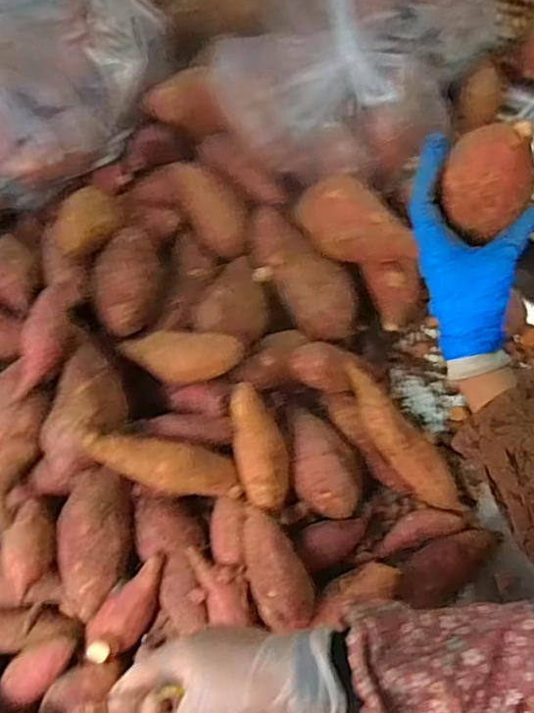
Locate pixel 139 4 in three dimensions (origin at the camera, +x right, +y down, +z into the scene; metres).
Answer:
(-0.150, -0.424, 0.821)

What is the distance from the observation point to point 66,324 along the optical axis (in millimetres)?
671

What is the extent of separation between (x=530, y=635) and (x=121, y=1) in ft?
2.687

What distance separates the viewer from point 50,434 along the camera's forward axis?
607 millimetres

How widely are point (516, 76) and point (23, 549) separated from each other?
2.837ft

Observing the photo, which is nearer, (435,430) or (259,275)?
(435,430)

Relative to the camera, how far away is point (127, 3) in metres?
0.813

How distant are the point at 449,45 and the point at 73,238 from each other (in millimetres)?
612

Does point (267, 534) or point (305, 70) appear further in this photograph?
point (305, 70)

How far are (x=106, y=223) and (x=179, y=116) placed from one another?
17.7cm

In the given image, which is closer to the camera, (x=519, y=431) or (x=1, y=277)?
(x=519, y=431)

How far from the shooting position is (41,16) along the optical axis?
771 mm

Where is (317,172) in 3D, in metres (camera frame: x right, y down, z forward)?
(0.063, -0.211, 0.746)

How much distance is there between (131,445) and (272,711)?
1.005ft

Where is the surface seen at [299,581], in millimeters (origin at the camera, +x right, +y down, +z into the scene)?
(32, 214, 564)

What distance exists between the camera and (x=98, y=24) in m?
0.794

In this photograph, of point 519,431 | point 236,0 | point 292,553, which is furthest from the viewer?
point 236,0

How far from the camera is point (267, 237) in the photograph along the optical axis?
0.756 meters

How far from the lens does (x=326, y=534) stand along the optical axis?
599mm

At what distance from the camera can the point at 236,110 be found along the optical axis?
72.8 centimetres

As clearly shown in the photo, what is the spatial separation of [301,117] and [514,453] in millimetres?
468

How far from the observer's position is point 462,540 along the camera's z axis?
577 millimetres

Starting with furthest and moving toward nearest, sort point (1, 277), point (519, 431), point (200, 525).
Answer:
point (1, 277), point (200, 525), point (519, 431)
